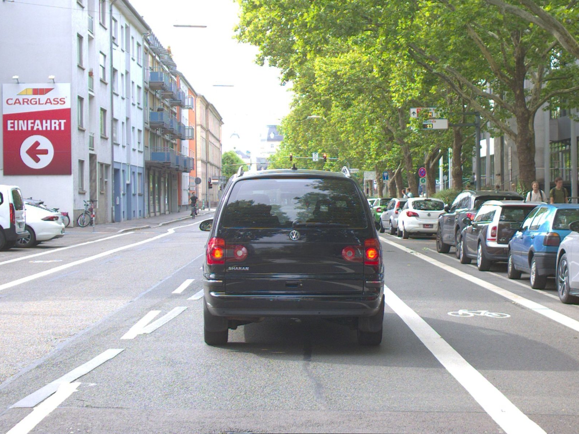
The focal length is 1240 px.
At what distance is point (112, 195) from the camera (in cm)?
6290

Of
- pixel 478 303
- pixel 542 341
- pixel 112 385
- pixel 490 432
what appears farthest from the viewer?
pixel 478 303

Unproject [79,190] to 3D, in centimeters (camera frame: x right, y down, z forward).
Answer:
(-928, -115, 5498)

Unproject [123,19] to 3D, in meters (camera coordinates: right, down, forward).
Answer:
(-8.94, -10.60, 67.02)

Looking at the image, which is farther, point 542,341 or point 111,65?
point 111,65

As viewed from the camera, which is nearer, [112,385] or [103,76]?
[112,385]

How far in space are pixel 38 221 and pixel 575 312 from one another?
22496mm

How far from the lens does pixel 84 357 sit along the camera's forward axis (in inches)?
438

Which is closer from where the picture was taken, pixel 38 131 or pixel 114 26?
pixel 38 131

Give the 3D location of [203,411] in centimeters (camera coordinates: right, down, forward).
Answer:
(-59, 135, 862)

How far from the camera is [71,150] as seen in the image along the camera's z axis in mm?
54898

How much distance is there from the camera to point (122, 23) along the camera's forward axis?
219 feet

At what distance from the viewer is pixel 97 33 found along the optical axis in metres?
58.7

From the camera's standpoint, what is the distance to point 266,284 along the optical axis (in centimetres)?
1105

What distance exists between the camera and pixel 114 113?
6541cm

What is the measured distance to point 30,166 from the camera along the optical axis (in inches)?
2162

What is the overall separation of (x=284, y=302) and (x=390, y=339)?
1164mm

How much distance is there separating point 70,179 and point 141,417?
47.7m

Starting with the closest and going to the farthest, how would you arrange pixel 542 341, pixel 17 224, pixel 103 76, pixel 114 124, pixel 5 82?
pixel 542 341
pixel 17 224
pixel 5 82
pixel 103 76
pixel 114 124

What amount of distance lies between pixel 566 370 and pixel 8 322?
262 inches

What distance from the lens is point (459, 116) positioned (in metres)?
59.2

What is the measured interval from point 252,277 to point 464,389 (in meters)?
2.30

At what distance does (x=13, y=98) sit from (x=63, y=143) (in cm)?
294
